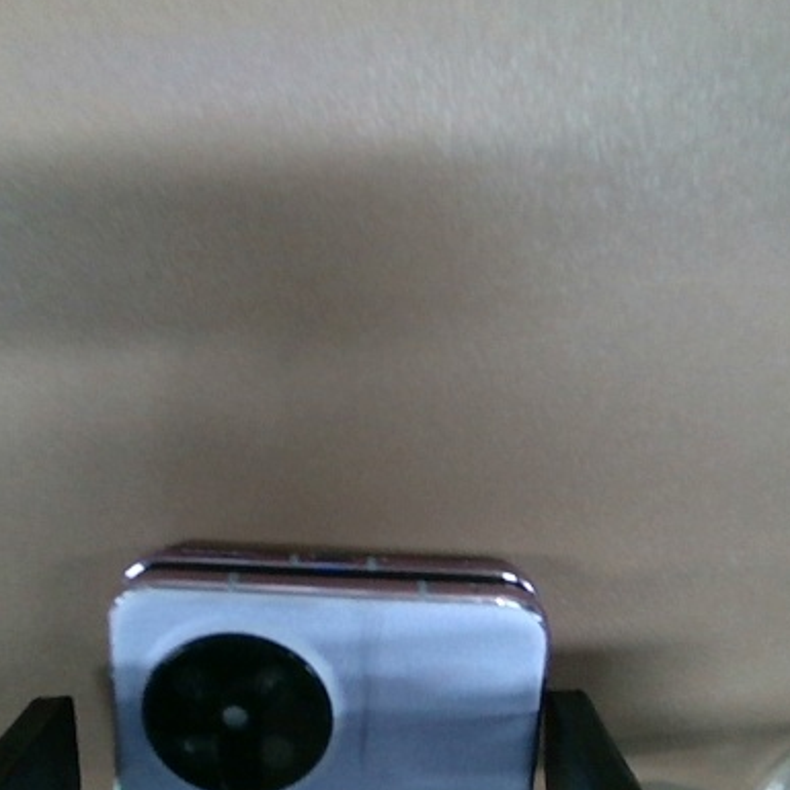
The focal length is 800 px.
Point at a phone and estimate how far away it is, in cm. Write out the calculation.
Pixel: (329, 711)
Endpoints: (117, 725), (536, 725)
Apparent size = 536 − 117 = 419 px
Actual size ≈ 7.4 cm
Distance = focal length × actual size ÷ apparent size = 800 × 7.4 ÷ 419 = 14.1 cm
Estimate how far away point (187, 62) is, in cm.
12.4
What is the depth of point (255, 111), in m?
0.13
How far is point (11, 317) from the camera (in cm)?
13.5
